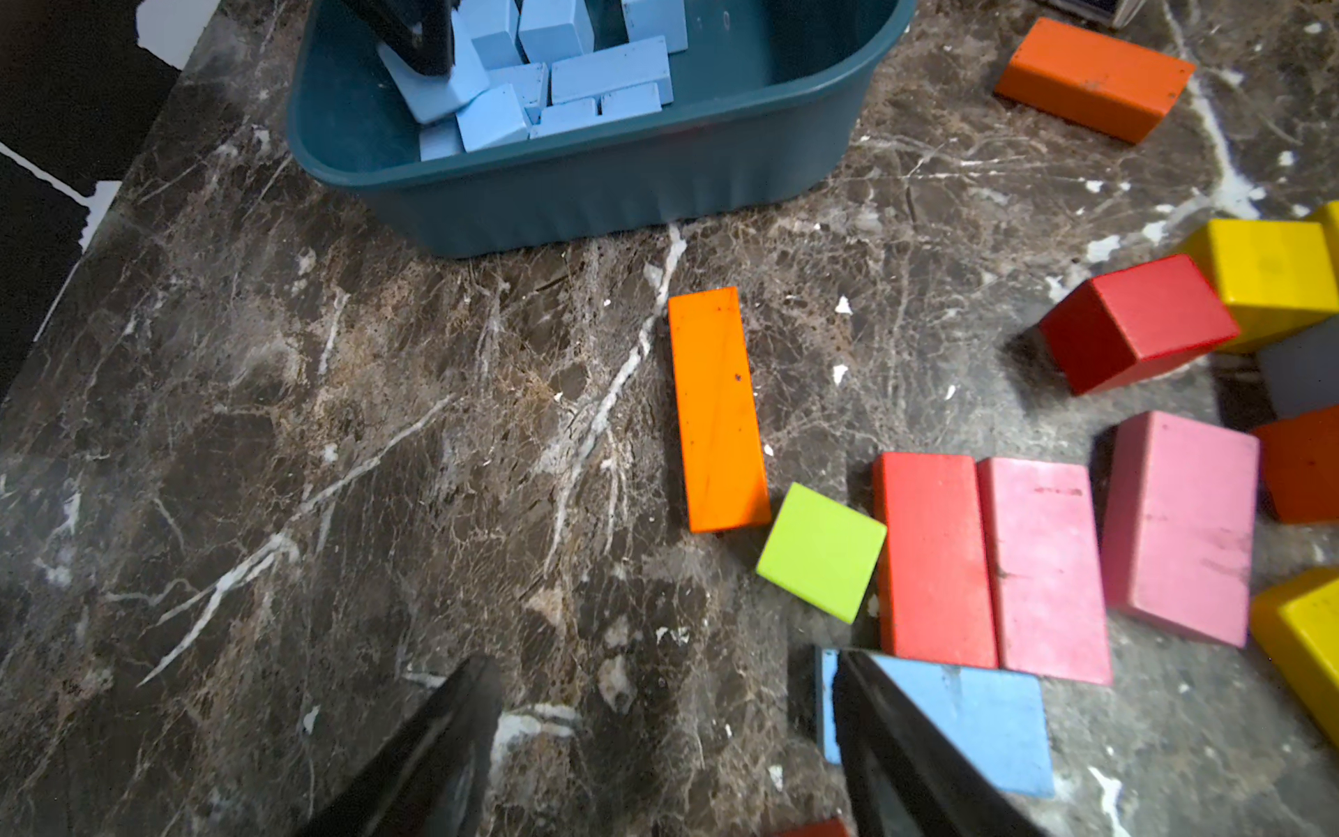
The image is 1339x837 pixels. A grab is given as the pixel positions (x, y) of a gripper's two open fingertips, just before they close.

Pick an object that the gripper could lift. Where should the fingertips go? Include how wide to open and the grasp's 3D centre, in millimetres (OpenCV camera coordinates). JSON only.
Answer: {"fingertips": [[655, 419], [781, 400]], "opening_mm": 51, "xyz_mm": [24, 2, 188]}

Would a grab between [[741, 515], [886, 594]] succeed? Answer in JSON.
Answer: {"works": true}

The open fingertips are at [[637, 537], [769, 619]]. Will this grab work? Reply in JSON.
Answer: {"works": false, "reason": "finger_hits_object"}

